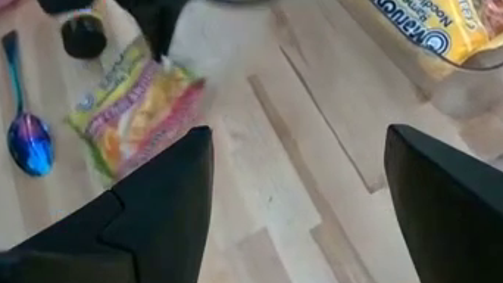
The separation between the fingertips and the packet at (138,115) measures 34.6 centimeters.
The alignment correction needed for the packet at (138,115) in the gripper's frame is 12.5 centimeters to the left and 13.4 centimeters down.
